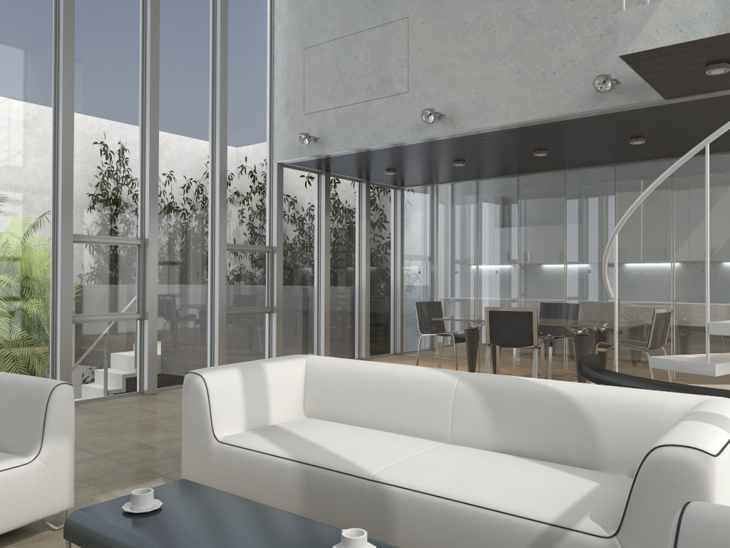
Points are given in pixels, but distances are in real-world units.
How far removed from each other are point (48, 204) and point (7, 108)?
0.89 meters

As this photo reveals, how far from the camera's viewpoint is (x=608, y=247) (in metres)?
3.80

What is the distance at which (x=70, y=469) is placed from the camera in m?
3.04

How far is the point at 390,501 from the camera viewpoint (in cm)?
257

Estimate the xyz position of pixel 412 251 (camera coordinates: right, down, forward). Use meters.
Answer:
(0.75, -0.36, 10.05)

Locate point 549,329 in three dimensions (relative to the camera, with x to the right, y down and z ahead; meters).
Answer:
(2.34, 0.70, 8.00)

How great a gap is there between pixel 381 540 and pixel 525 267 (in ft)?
22.0

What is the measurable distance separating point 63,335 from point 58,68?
2.49 meters

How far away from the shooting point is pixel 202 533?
2006 mm

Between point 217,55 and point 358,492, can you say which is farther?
point 217,55

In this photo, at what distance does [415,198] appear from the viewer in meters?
10.0

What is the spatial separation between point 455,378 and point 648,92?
3448 millimetres

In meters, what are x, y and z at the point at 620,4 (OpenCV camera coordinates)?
(2.20, -2.31, 5.43)

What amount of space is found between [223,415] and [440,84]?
4450 millimetres

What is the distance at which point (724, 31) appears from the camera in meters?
3.84

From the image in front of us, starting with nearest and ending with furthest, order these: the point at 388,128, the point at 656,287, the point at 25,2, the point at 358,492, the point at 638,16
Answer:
1. the point at 358,492
2. the point at 638,16
3. the point at 25,2
4. the point at 388,128
5. the point at 656,287

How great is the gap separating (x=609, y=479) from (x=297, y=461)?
1354mm

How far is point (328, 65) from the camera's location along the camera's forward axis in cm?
749

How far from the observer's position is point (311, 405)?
3.78m

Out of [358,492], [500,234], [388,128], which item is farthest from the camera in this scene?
[500,234]

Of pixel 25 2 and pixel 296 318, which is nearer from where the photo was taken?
pixel 25 2

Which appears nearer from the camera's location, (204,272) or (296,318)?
(204,272)

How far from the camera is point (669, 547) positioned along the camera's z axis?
138 centimetres
